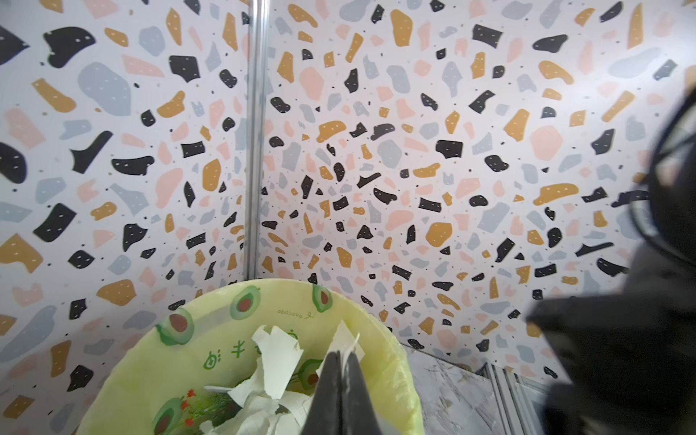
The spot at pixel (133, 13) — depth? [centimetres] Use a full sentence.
Measured from the camera, the spot at pixel (133, 13) is 31.8 cm away.
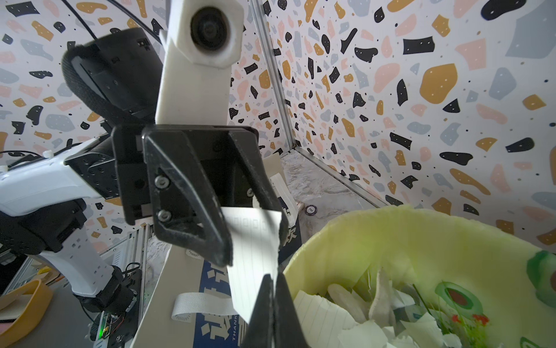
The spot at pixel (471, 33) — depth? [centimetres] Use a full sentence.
Measured from the camera, the spot at pixel (471, 33) is 27.6 cm away.
